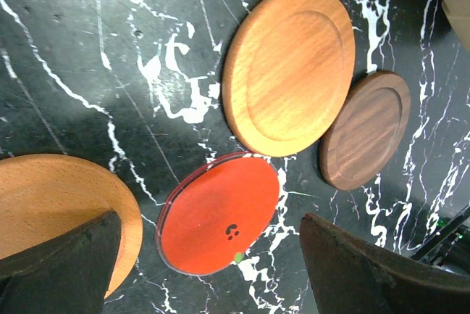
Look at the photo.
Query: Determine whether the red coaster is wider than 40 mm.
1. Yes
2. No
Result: 1.
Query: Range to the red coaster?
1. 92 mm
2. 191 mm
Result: 2.
